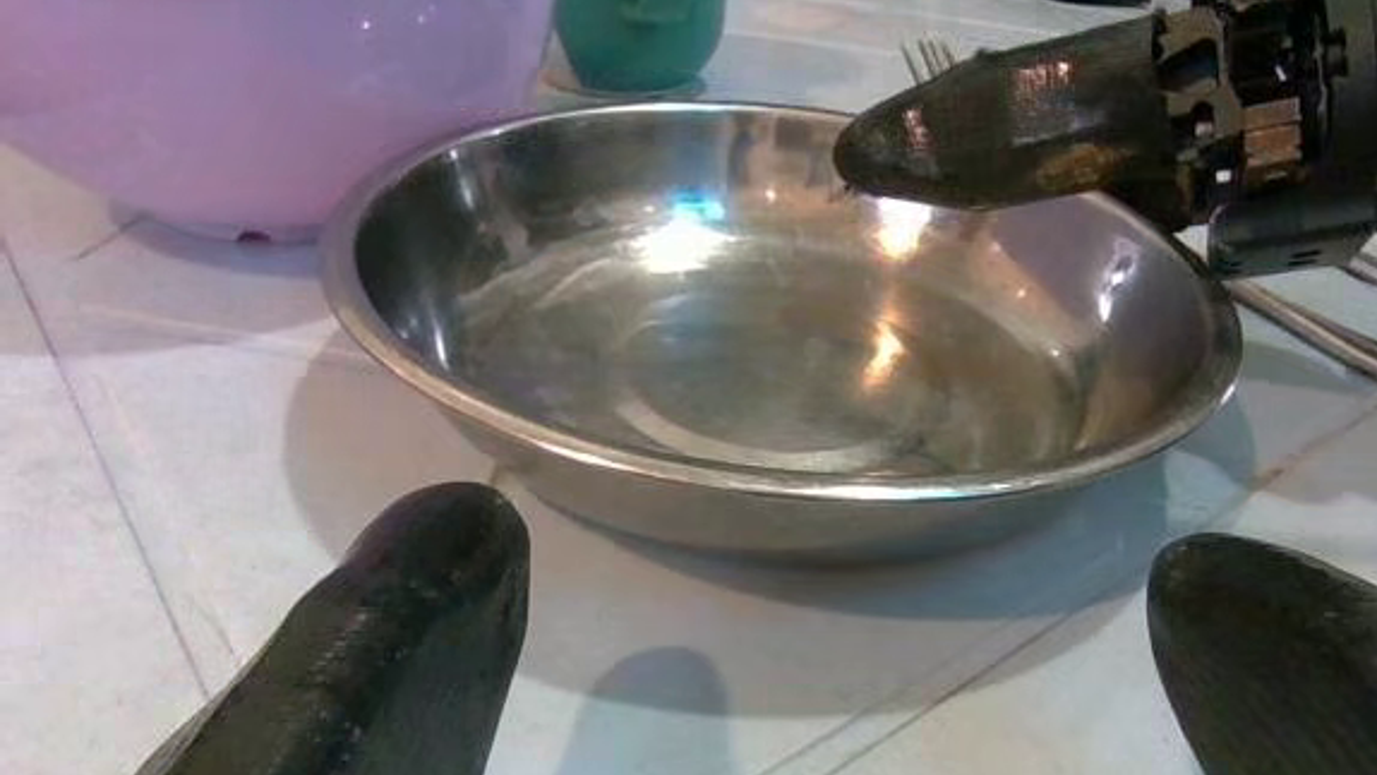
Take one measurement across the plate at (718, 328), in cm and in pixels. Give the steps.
Actual size ≈ 13.8 cm
Edge pixels: (330, 302), (1240, 363)
Apparent size = √((1240 - 330)² + (363 - 302)²) = 912 px
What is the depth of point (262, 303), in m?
0.206
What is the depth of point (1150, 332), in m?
0.184
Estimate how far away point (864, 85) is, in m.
0.392
